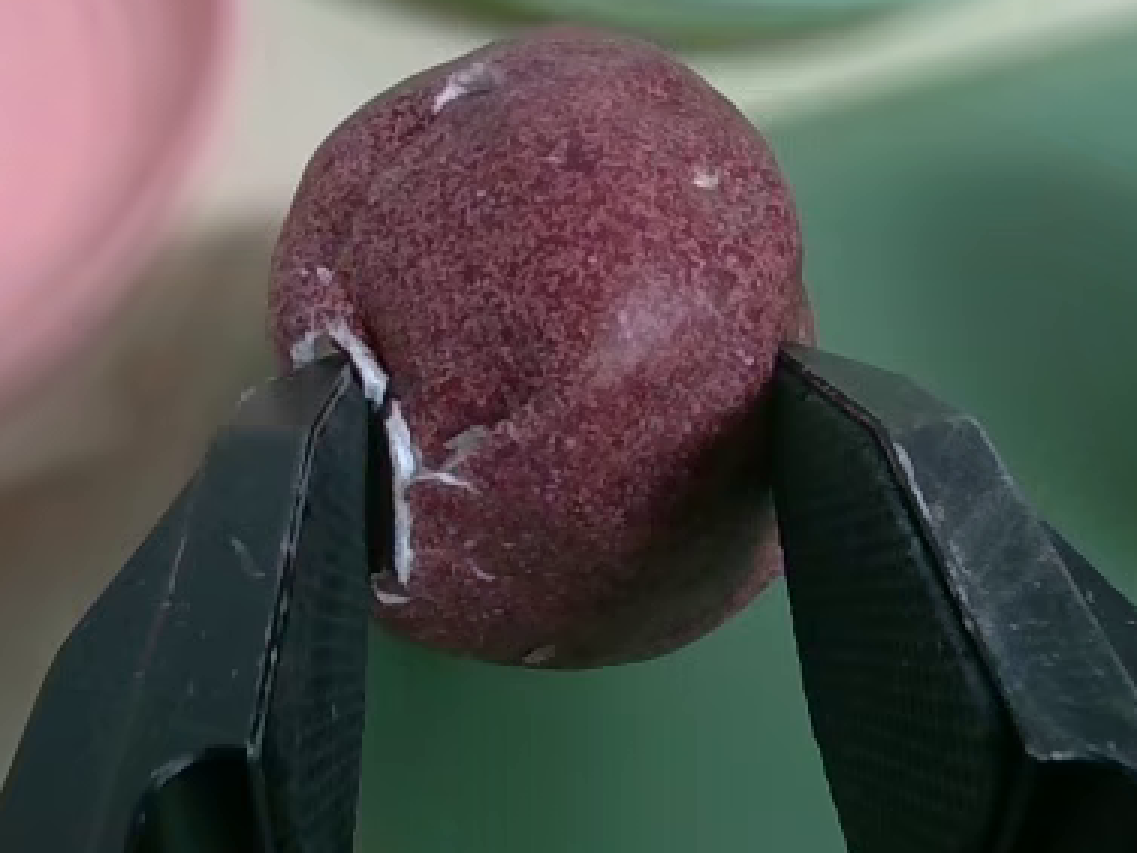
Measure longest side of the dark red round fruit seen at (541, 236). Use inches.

Roughly 2.3 inches

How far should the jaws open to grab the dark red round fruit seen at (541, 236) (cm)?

Roughly 4.0 centimetres

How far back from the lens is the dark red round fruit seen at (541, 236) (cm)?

Roughly 10.2 centimetres

